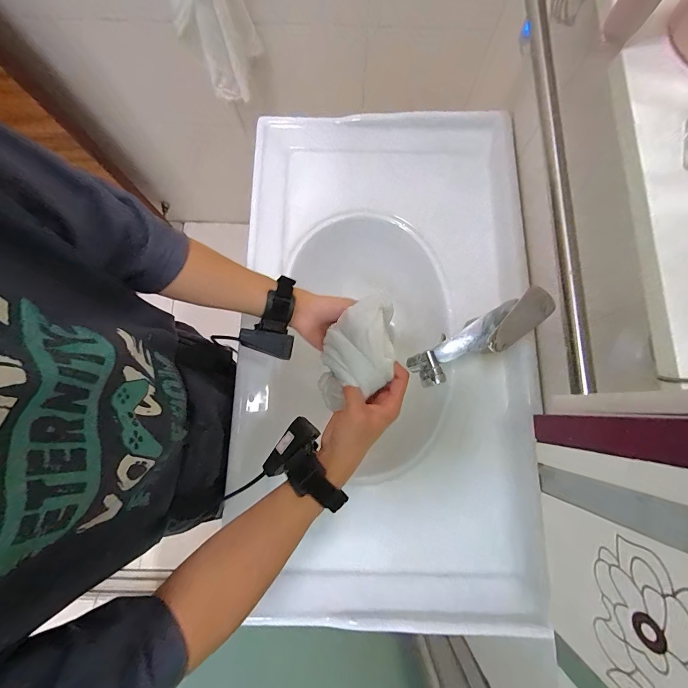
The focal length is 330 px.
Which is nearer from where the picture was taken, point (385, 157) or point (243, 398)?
point (243, 398)

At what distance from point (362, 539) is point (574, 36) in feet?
2.435

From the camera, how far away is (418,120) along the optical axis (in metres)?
0.608

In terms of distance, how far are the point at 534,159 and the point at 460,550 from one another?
628 millimetres

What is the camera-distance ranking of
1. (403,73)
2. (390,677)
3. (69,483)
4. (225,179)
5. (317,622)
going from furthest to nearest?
(225,179), (390,677), (403,73), (317,622), (69,483)

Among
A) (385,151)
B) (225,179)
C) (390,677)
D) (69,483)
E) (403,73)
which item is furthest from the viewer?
(225,179)

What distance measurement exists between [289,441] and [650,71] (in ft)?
1.372

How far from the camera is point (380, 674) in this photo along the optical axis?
77.6cm

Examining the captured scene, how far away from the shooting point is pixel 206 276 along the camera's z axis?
38.4 centimetres

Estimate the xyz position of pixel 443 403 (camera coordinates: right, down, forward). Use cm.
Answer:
(17.0, 10.0, 56.4)

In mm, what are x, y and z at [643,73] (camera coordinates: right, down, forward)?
(188, -170, 203)

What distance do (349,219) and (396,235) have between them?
0.095 meters

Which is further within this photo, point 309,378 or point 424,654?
point 424,654

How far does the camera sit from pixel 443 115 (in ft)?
1.970

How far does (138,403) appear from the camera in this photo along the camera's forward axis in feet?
0.997

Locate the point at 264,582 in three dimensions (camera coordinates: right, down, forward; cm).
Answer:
(-7.1, 21.3, 30.0)

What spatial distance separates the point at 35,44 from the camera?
29.97 inches

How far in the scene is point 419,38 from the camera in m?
0.642

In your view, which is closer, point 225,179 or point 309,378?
point 309,378

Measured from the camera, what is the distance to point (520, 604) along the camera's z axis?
44.3 cm

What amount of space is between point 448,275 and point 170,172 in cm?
96.0

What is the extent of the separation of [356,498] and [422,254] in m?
0.436

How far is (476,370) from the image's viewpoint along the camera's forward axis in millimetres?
550
